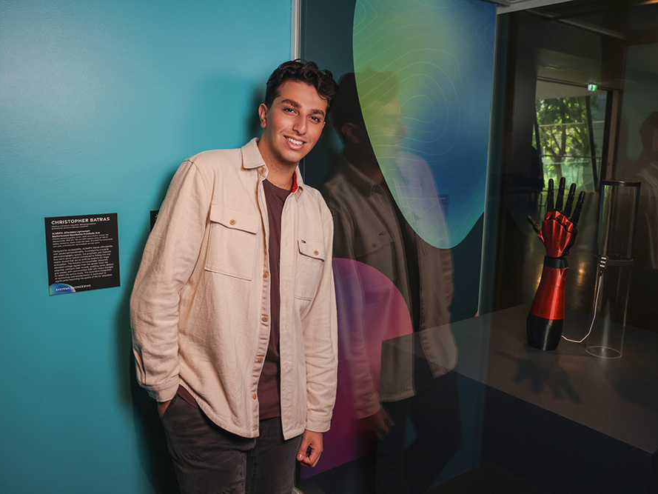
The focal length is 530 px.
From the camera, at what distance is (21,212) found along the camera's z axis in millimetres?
1620

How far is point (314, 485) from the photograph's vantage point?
2.37 meters

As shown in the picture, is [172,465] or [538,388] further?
[172,465]

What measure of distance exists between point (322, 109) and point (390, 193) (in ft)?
1.83

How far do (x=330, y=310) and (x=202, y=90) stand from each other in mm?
911

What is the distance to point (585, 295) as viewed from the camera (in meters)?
1.90

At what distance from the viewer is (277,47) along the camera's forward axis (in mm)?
2079

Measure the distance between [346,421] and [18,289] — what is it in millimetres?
1368

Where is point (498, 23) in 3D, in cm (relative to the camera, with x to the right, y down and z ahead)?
(71, -93, 223)

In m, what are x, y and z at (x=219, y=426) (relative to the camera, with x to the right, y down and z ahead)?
(-0.33, 0.55, 1.63)

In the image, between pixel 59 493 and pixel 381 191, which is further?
pixel 381 191

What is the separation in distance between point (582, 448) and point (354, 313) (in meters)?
1.03

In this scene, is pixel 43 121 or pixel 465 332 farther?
pixel 465 332

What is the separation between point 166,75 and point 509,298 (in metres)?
1.57

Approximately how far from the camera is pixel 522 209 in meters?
2.12

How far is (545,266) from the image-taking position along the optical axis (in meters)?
1.83

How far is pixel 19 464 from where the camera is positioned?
1699mm

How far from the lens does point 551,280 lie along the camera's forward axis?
1.81 metres

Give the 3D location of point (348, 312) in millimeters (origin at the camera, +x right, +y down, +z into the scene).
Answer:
(81, 277, 2239)

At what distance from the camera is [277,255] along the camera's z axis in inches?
68.0

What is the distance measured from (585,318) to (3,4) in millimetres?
2114
